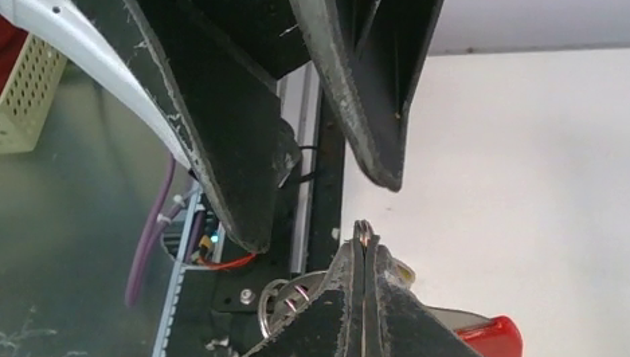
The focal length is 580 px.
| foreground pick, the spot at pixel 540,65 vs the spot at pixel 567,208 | spot at pixel 567,208 |
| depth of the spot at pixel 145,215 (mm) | 640 |
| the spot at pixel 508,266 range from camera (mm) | 539 |
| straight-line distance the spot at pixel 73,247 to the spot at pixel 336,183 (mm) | 283 |
